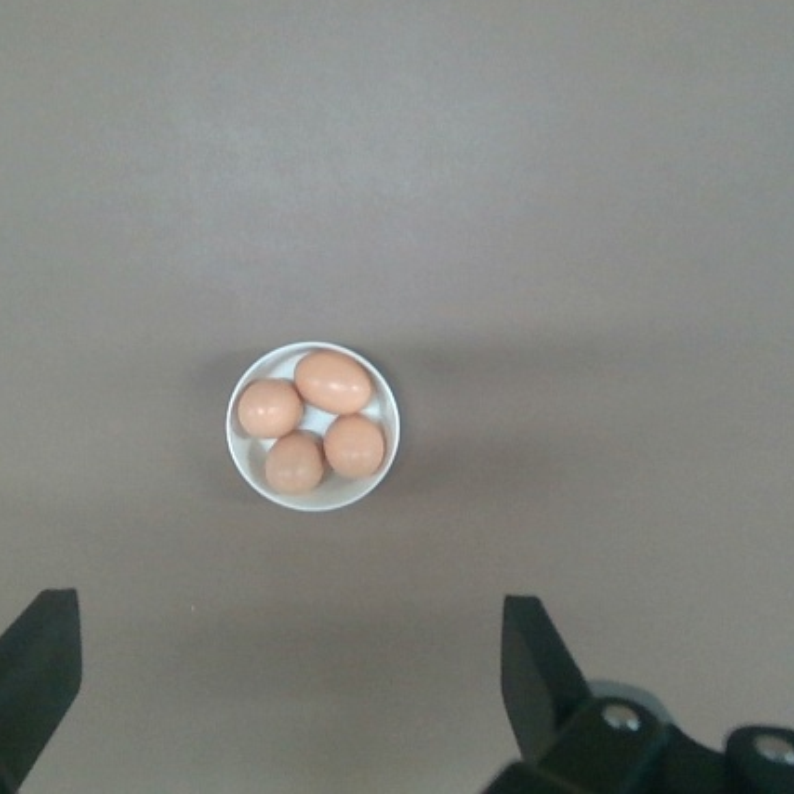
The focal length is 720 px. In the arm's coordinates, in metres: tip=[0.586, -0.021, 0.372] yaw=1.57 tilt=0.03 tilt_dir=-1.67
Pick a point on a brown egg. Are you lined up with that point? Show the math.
Brown egg: pixel (333, 383)
Spot straight below the gripper: (339, 383)
Offset right in the picture ≈ -0.004 m
Offset up in the picture ≈ 0.000 m
Picture right, in the arm's axes = (cos(yaw), sin(yaw)) = (cos(1.57), sin(1.57)) = (0.001, 1.000)
Picture up, in the arm's axes = (-sin(yaw), cos(yaw)) = (-1.000, 0.001)
Move = offset right × picture right + offset up × picture up = -0.004 × (0.001, 1.000) + 0.000 × (-1.000, 0.001) = (0.000, -0.004) m
Goal = tip + move = (0.586, -0.021) + (0.000, -0.004) = (0.586, -0.025) m
Length of the move = √(0.000² + (-0.004)²) = 0.004 m
Lined up (within 0.02 m)? 0.004 < 0.02, so yes
